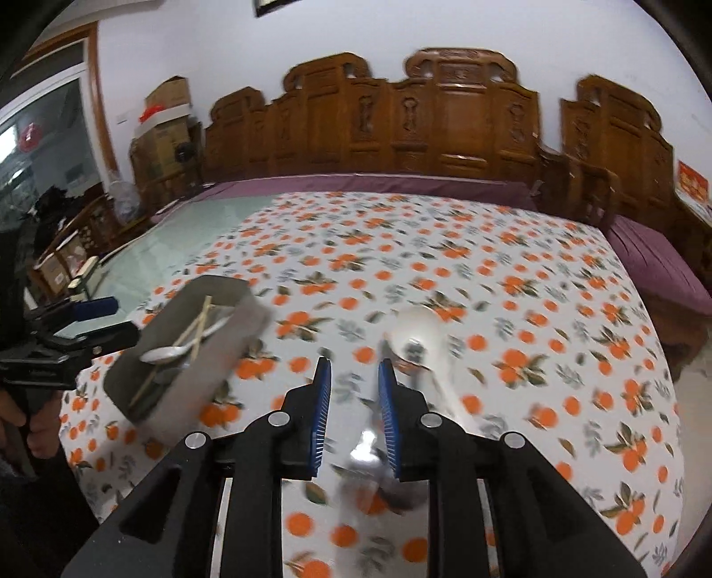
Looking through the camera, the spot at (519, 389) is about 8.5 inches away.
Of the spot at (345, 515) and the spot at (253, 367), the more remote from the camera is the spot at (253, 367).
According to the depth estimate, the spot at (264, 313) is 13.5 inches from the camera.
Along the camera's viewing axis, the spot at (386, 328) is 11.8 inches out.
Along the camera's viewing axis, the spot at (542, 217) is 18.9 inches out.
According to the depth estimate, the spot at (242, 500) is 1.9 inches from the camera.
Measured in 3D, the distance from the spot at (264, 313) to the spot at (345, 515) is 10.2 inches.
